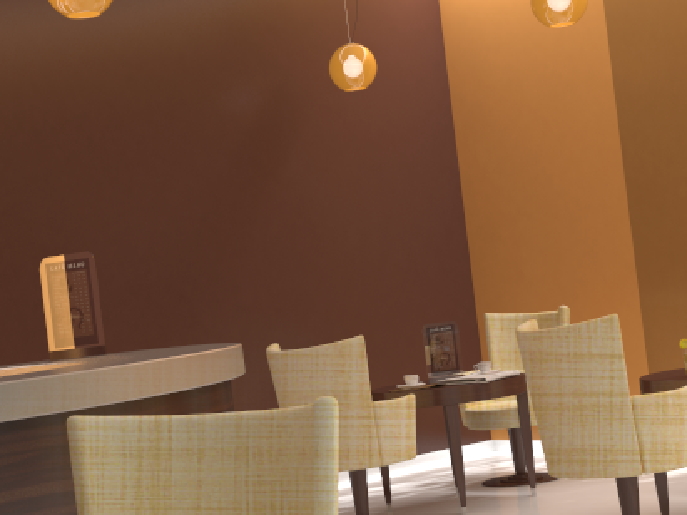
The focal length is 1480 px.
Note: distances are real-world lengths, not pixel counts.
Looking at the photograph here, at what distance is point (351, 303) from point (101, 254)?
1.99 metres

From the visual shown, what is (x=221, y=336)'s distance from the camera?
9.06m

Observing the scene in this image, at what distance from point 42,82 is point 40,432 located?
186 inches

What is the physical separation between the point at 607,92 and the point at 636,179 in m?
0.59

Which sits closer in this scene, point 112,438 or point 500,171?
point 112,438

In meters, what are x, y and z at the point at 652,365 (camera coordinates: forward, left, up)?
(9.22, -1.92, -0.67)

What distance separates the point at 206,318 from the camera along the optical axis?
8.99 m

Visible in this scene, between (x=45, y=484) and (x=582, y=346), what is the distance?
111 inches

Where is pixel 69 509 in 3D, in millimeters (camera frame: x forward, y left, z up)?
(3886, 723, -664)

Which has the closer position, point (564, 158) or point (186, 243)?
point (186, 243)

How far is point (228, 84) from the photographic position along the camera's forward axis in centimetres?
931

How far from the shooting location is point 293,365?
7.50 m

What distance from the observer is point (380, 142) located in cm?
1008

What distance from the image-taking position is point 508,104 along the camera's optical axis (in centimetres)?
1005

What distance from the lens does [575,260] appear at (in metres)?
9.67

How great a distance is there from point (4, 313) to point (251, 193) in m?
2.06

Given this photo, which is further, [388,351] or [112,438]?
[388,351]

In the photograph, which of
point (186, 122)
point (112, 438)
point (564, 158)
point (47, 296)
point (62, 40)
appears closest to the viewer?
point (112, 438)

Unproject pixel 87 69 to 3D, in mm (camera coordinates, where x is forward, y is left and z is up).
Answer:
(8541, 1472, 1081)

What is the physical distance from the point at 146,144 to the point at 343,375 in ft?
7.28

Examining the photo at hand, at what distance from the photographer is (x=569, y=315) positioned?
347 inches

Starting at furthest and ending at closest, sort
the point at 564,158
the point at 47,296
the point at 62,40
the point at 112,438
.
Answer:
the point at 564,158 > the point at 62,40 > the point at 47,296 > the point at 112,438

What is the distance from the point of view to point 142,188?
875cm
